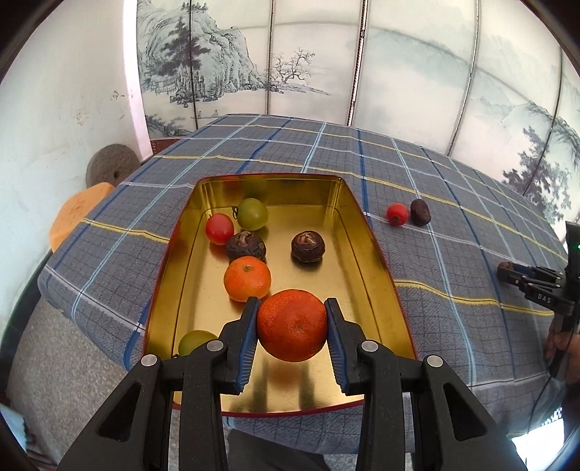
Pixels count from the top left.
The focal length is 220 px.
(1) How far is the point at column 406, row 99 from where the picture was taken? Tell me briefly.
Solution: 69.7 centimetres, roughly.
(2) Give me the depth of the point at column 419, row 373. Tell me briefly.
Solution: 6.1 centimetres from the camera.
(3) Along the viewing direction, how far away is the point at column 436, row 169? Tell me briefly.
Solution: Roughly 45.2 centimetres.
